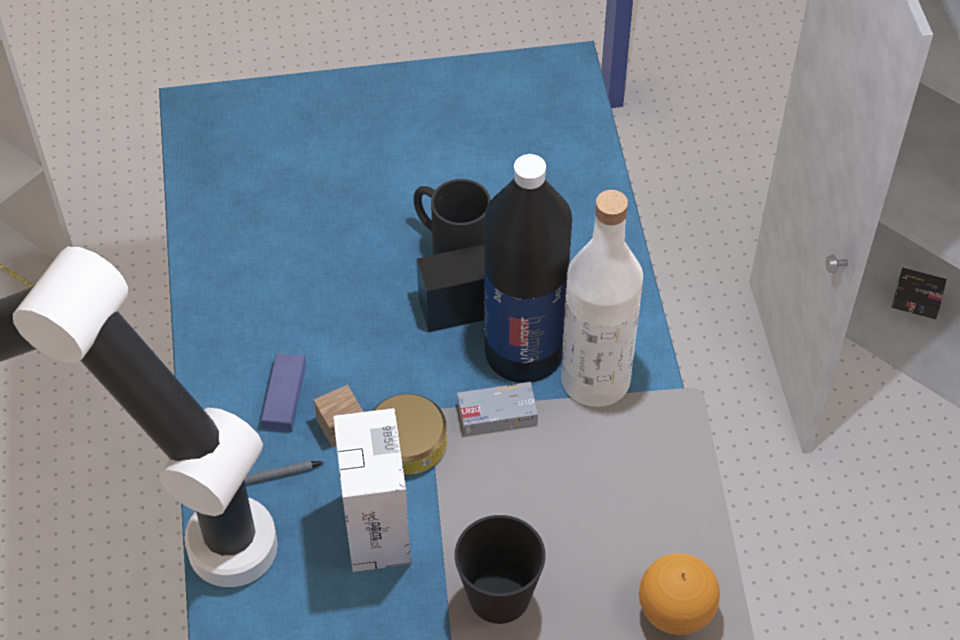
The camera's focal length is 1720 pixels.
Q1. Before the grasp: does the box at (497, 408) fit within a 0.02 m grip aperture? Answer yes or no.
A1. No

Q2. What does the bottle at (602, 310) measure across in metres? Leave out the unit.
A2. 0.07

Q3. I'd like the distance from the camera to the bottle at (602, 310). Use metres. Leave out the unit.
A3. 1.72

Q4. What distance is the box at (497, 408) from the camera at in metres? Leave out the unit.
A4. 1.84

